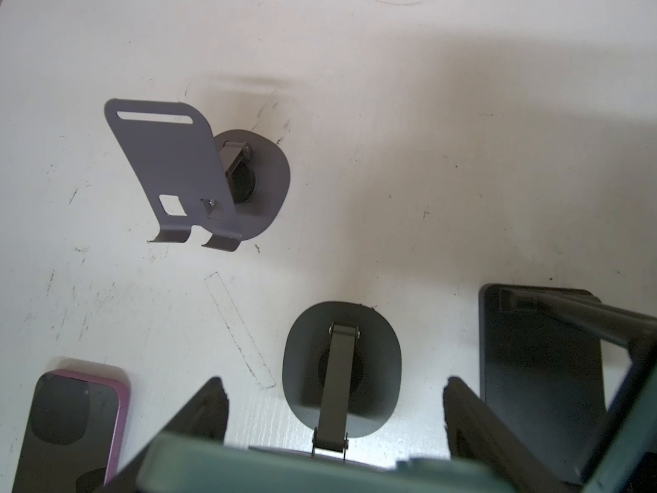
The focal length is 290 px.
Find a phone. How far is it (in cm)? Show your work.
Location: (71, 447)
Opposite edges: (25, 428), (119, 448)
Apparent size = √((119 - 25)² + (448 - 428)²) = 96 px
Real size ≈ 7.3 cm
Distance from the camera = focal length · real size / apparent size = 290 · 7.3 / 96 = 22.1 cm
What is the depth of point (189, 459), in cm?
5.1
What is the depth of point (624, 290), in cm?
19.1
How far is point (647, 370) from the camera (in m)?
0.080
